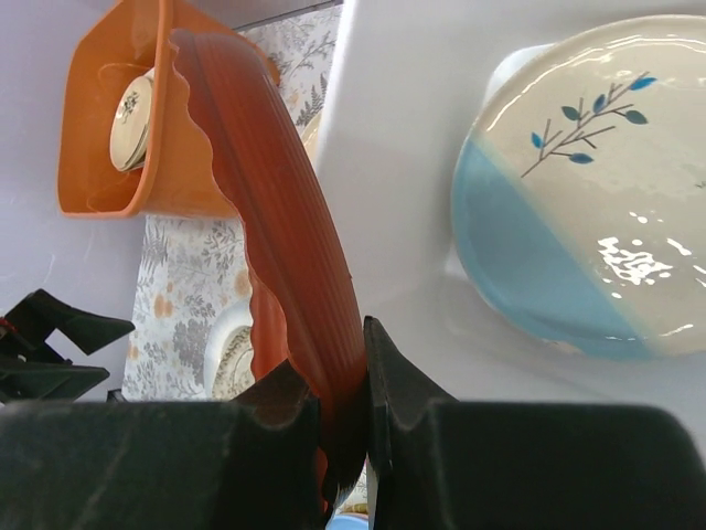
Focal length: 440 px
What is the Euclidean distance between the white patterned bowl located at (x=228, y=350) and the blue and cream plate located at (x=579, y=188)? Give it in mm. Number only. 462
